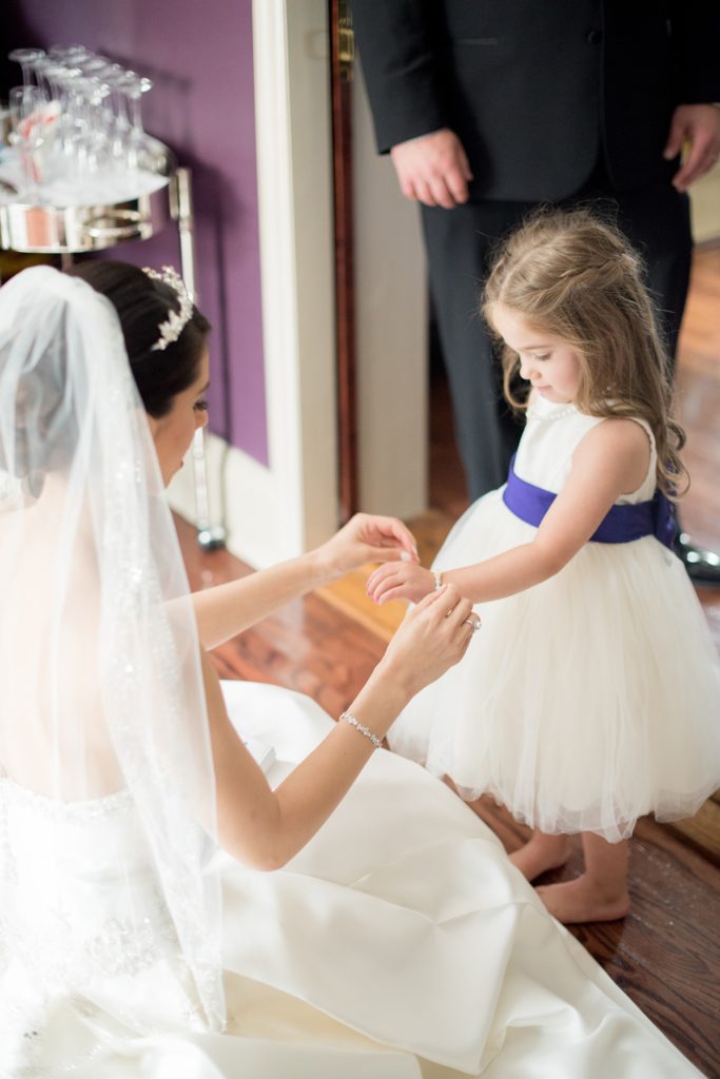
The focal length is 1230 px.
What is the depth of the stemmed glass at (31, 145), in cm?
255.7
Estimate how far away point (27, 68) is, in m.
2.63
